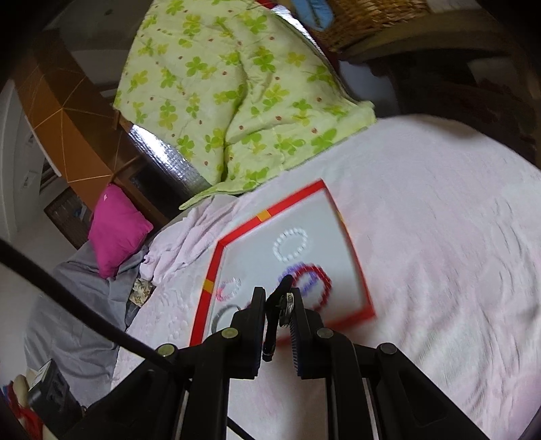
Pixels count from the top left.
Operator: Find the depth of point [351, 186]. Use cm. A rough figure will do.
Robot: 35 cm
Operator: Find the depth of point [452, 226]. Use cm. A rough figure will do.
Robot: 18 cm
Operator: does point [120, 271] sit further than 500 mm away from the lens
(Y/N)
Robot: Y
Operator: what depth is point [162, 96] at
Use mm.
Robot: 683 mm
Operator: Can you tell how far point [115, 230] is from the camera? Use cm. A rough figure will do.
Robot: 73 cm
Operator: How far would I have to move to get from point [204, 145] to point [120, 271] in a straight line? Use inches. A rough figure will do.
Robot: 26 in
